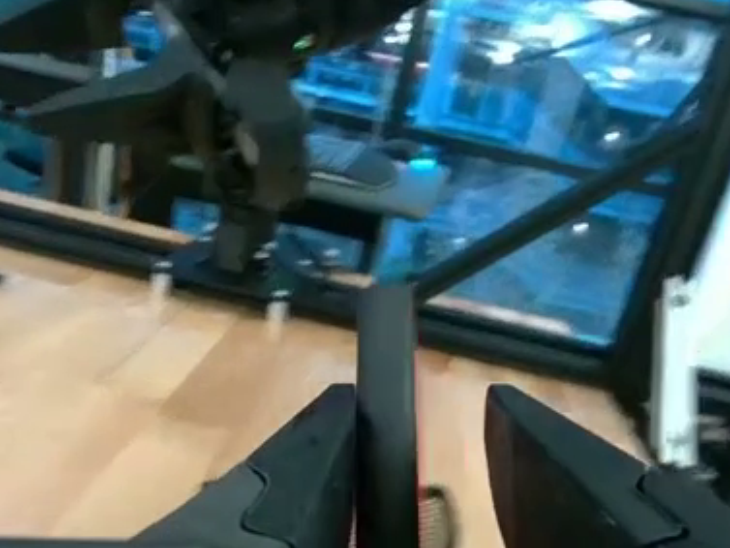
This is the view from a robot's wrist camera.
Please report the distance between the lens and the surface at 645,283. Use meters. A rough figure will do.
0.54
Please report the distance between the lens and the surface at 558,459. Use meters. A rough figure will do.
0.07
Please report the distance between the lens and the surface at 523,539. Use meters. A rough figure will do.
0.08
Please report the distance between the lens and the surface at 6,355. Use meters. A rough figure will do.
0.39
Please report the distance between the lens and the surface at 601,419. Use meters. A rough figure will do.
0.50
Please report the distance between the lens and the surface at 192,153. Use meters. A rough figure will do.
0.31
